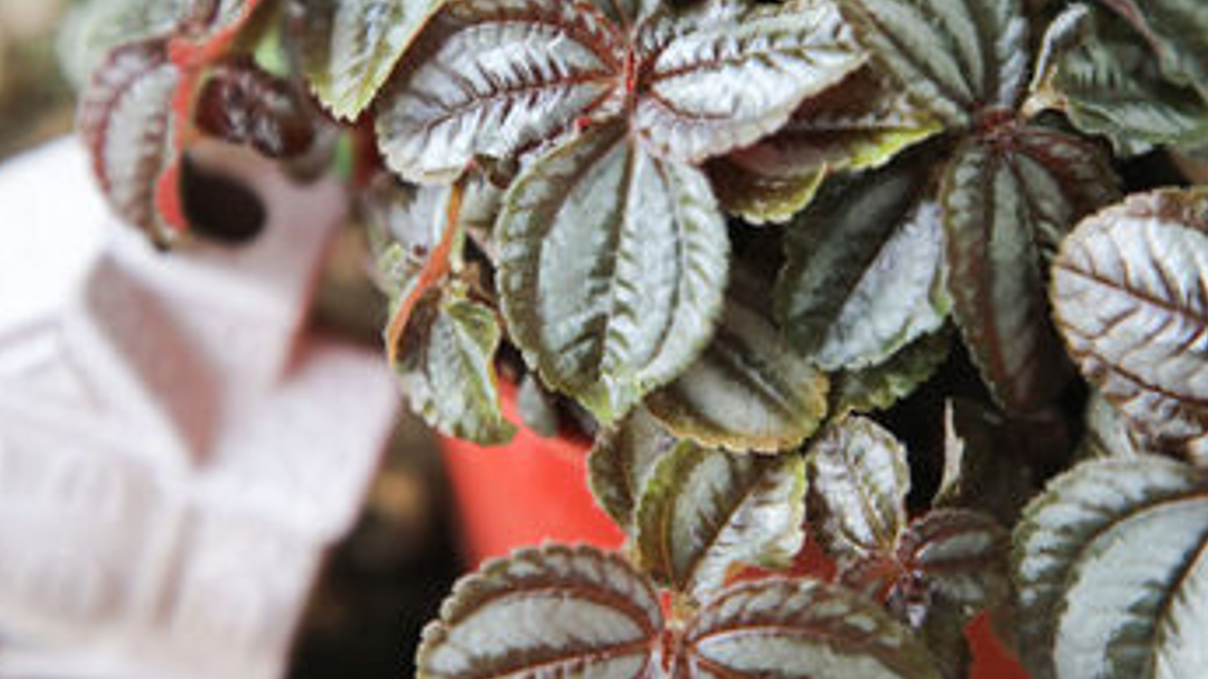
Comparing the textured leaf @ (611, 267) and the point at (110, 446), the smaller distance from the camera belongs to the textured leaf @ (611, 267).
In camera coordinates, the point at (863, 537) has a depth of twenty-four centimetres.
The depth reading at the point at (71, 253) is twenty-eight centimetres.
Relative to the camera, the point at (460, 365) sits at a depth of twenty-five centimetres.
